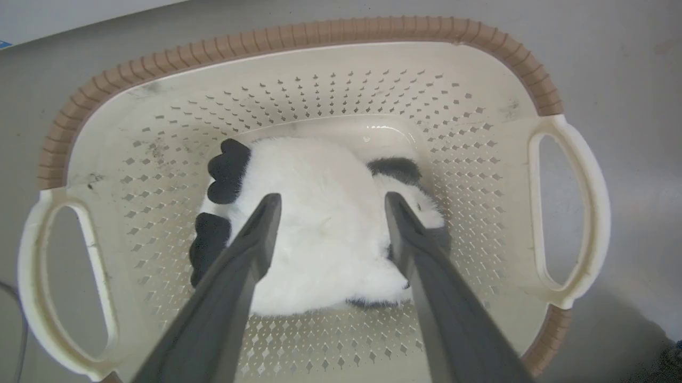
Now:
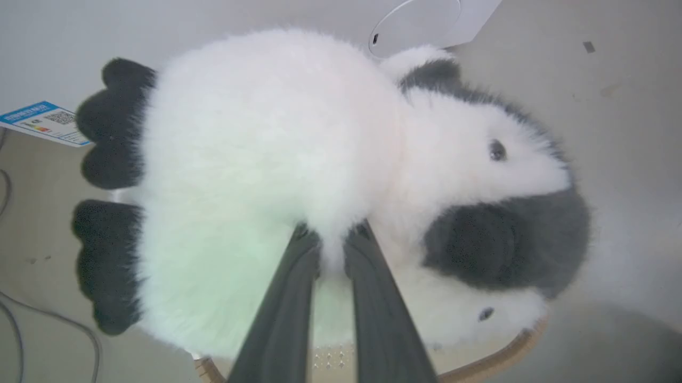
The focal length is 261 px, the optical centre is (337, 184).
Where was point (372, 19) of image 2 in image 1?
out of view
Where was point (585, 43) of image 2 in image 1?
out of view
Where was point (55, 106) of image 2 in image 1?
out of view
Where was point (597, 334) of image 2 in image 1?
[578, 312]
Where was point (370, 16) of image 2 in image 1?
out of view
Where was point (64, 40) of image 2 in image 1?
out of view
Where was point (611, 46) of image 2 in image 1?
out of view
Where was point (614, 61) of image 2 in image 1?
out of view
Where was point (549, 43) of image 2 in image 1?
out of view
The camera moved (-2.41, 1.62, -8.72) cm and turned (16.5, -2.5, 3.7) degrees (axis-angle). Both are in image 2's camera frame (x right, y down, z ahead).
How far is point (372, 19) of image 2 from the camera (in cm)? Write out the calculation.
In image 1: out of view, so can't triangulate
Depth by eye ≈ 27.0 cm
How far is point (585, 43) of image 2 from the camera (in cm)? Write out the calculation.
In image 1: out of view, so can't triangulate
Depth by eye ≈ 42.2 cm
